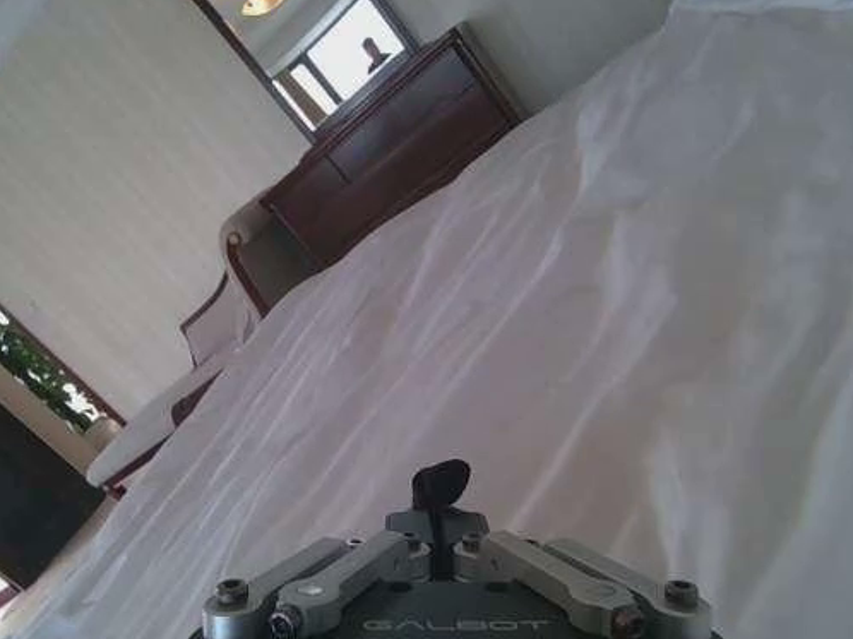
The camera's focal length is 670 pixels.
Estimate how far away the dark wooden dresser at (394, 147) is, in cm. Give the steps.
Real size ≈ 111.0 cm
Edges: (294, 232), (486, 72)
Size in the image = √((486 − 294)² + (232 − 72)²) = 250 px
Depth = focal length × real size ÷ size in the image = 670 × 111.0 ÷ 250 = 297.5 cm
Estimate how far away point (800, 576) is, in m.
0.235
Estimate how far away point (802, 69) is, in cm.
59.3
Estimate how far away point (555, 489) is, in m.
0.379
